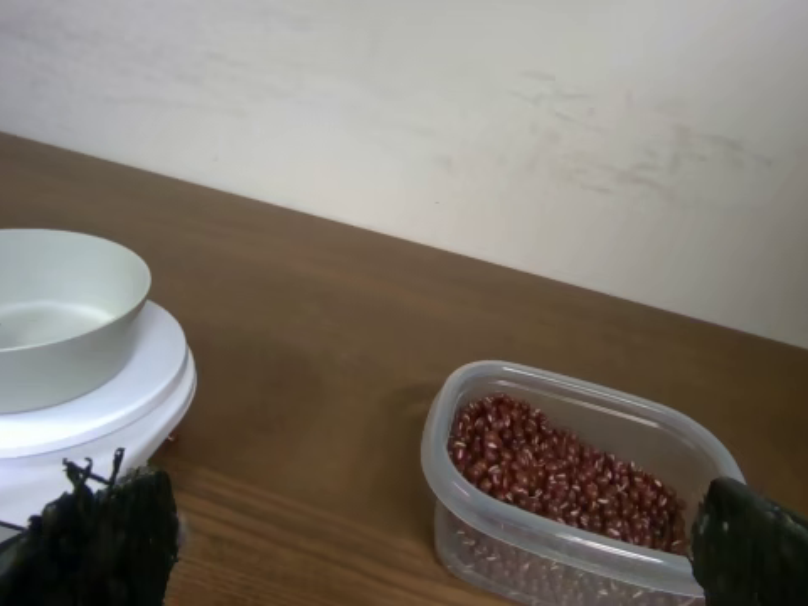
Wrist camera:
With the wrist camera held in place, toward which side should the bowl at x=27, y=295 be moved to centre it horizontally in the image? Right.
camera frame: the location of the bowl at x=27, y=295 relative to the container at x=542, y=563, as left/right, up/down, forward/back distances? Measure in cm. 28.7 cm to the left; 12.0 cm up; 7.5 cm forward.
